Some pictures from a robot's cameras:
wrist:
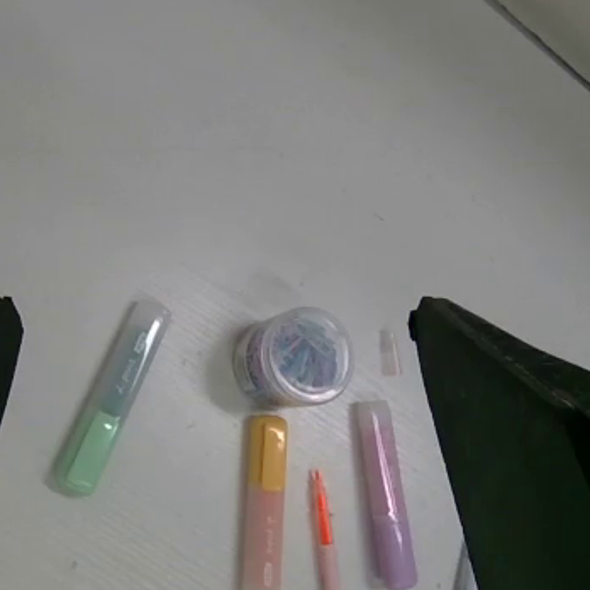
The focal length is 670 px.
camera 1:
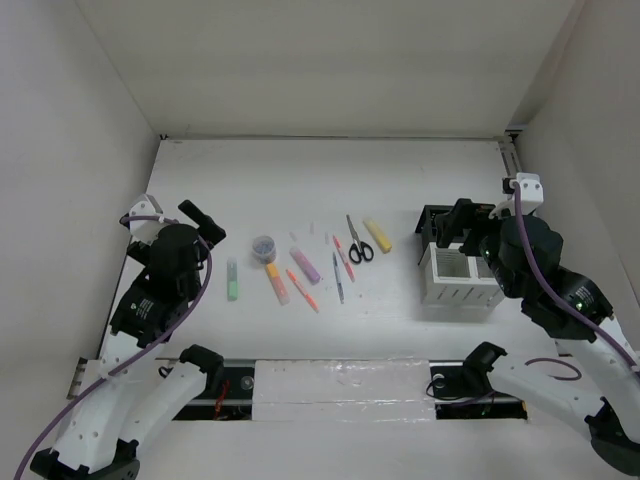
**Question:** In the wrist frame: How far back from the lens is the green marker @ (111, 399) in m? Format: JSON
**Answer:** {"value_m": 0.381}

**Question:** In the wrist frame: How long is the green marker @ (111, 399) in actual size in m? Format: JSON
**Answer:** {"value_m": 0.119}

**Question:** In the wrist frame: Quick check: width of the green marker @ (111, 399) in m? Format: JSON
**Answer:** {"value_m": 0.025}

